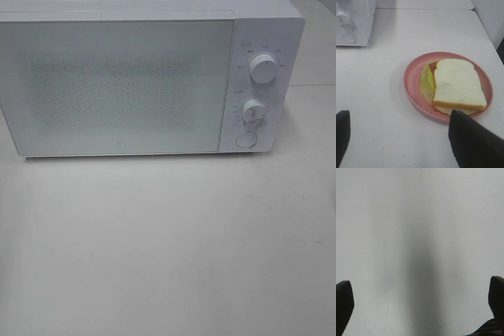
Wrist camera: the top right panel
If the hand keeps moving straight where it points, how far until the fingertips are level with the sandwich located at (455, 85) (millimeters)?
248
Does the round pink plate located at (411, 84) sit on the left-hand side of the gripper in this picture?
No
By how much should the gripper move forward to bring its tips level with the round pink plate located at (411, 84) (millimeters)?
303
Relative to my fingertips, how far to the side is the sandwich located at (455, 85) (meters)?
right by 0.127
